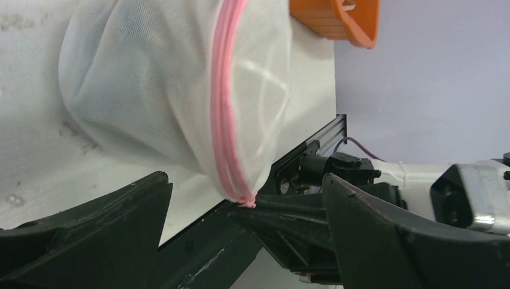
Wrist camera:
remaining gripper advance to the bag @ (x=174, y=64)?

0.048 metres or so.

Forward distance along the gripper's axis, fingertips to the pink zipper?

About 0.005 metres.

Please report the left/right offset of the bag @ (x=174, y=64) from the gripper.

Should be 0.040 metres left.

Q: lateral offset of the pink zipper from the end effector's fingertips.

Looks like 0.008 metres left.

